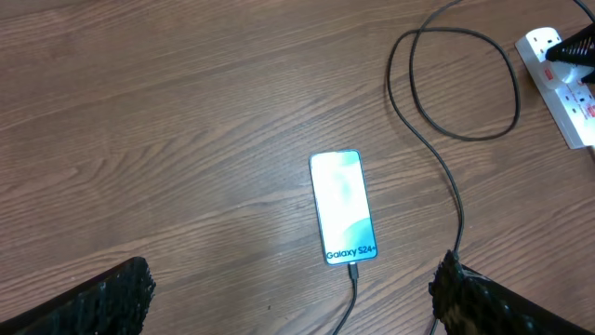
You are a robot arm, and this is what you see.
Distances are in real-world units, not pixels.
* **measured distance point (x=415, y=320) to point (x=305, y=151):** 28.6 centimetres
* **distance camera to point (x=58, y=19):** 45.9 centimetres
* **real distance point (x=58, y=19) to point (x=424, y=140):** 59.2 centimetres
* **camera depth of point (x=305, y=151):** 45.2 centimetres
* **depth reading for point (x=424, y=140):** 46.2 centimetres
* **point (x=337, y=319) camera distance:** 41.3 centimetres
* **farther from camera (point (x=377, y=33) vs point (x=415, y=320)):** Point (x=377, y=33)
